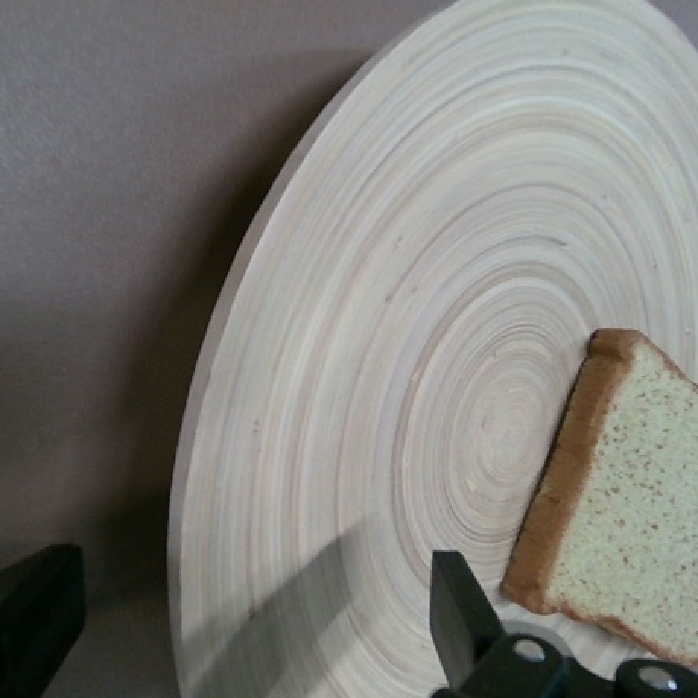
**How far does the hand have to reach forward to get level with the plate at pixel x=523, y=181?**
approx. 41 mm

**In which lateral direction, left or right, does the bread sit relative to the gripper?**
right

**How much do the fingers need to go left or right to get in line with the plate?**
right 86 mm

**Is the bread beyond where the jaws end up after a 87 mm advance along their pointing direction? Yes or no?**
no

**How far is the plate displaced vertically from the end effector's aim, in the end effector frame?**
up 112 mm

